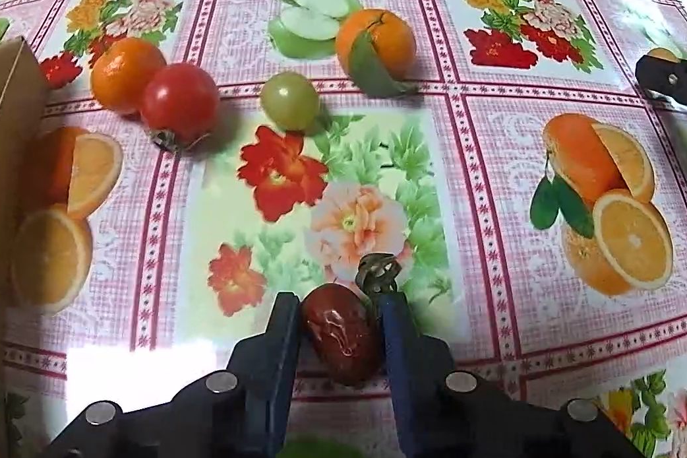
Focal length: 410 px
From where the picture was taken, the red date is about 11 centimeters away.
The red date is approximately 2 centimeters in width.
